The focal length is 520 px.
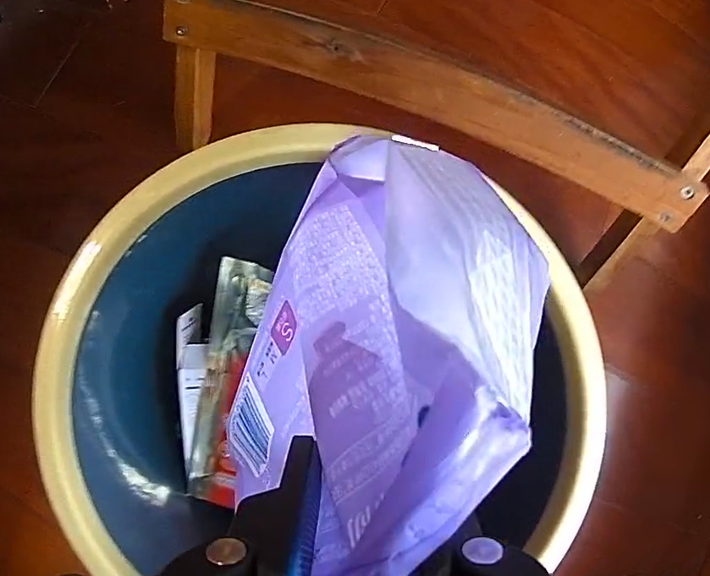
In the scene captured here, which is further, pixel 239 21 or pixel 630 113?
pixel 630 113

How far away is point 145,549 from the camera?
0.21 m

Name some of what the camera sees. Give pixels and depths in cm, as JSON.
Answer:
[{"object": "purple bag", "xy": [415, 305], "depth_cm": 9.3}, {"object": "bin", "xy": [69, 337], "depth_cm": 19.7}]

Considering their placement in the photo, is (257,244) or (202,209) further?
(257,244)

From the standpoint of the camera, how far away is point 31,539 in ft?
1.34

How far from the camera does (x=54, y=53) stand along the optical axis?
0.46 m

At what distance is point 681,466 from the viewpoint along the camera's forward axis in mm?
470

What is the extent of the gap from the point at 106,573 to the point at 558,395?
217 millimetres

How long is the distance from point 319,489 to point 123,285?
16.4 centimetres

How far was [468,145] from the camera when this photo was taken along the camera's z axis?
19.01 inches

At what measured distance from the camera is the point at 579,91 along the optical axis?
510 mm

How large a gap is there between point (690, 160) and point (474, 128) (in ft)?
0.55

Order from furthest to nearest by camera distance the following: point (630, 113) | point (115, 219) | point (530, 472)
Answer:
1. point (630, 113)
2. point (530, 472)
3. point (115, 219)

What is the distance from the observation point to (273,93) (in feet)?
1.56

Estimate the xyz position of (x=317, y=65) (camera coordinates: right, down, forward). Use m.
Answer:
(-0.026, -0.154, 0.337)

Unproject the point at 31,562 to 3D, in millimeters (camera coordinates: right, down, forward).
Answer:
(-331, 274, 402)

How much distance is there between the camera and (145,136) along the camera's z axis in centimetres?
46.4

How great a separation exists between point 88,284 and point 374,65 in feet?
0.76
